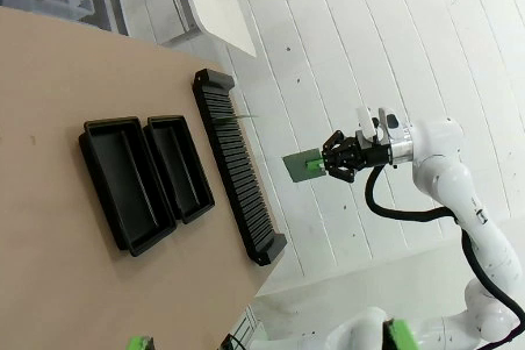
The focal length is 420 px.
**Question:** Tell me how far into the scene the shallow black plastic tray at (122, 169) sits, measured from the camera. I need it in millimeters. Just the number.
**Answer:** 601

**Question:** Tell me the actual length of the shallow black plastic tray at (122, 169). I need it in millimeters. Just the number.
**Answer:** 192

